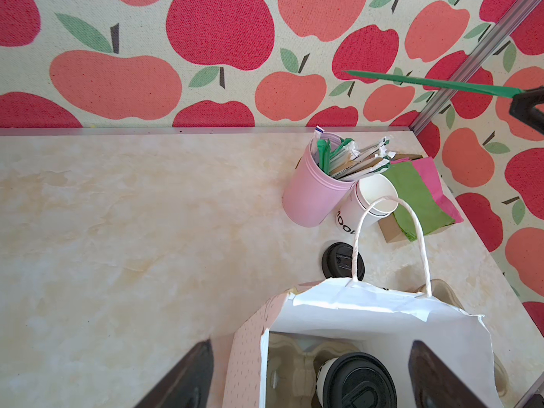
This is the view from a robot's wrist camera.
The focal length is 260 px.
Input: Sideways direction to move the gripper toward the open paper bag at column 366, row 315?
Output: Right.
Input: Which way do you shift the gripper sideways to narrow the gap between it and the takeout coffee?
Output: Right.
Input: If the takeout coffee is your reference, is the open paper bag at column 366, row 315 up or down in this image?
Output: Up.
